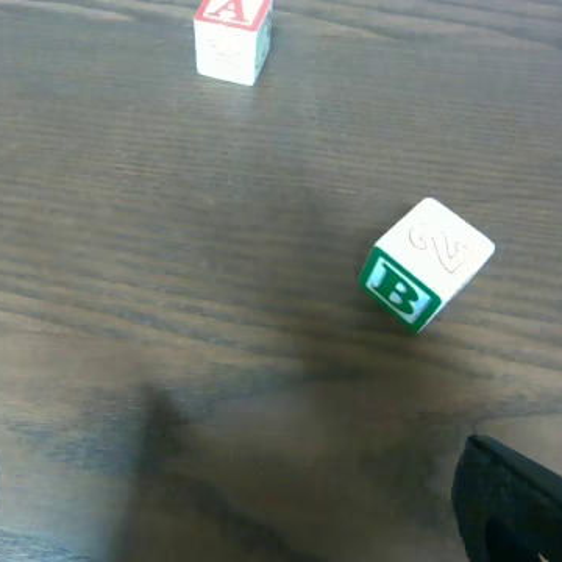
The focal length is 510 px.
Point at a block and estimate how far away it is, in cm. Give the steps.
Location: (428, 256)
Edges: (380, 304), (464, 220)
Size in pixels = √((464 - 380)² + (304 - 220)²) = 119 px
True size ≈ 4.2 cm
Depth = focal length × true size / size in pixels = 510 × 4.2 / 119 = 18.0 cm
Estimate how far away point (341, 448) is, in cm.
17.3
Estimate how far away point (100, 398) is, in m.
0.18
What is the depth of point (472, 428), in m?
0.17
